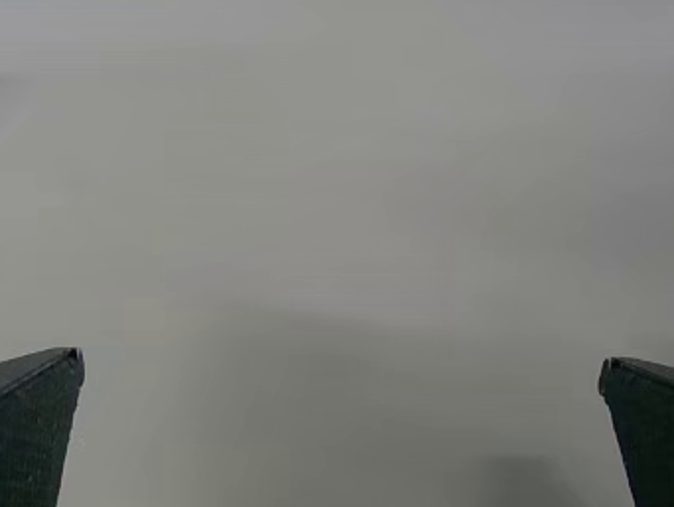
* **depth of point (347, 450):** 12 cm
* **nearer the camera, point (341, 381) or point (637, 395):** point (637, 395)
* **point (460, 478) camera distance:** 11 cm
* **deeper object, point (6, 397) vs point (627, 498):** point (627, 498)
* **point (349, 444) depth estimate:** 12 cm
